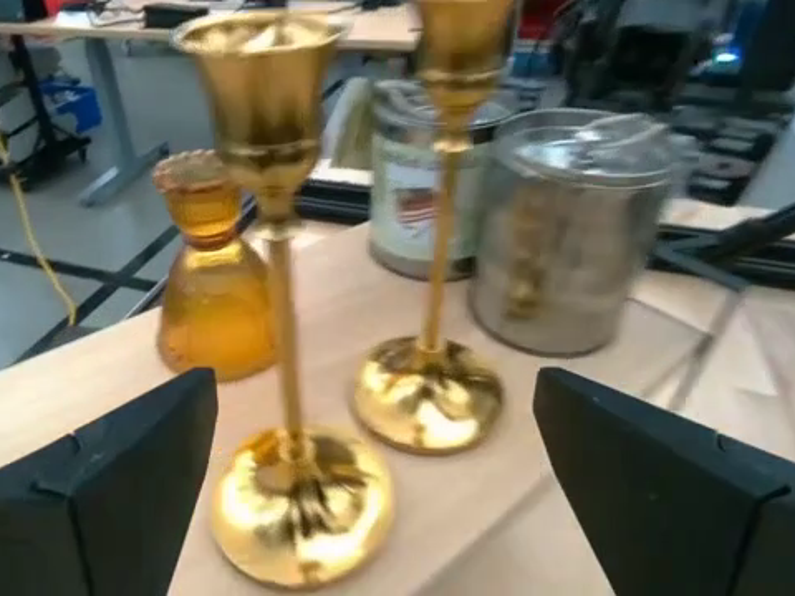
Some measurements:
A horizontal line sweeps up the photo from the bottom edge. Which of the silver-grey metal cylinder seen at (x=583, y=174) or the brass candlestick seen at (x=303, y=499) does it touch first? the brass candlestick
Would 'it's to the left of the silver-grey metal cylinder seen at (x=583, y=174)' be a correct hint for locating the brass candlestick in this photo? yes
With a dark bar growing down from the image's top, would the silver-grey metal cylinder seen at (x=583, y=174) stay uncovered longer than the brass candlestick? no
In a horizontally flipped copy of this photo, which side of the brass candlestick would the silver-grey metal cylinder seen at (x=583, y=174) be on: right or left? left
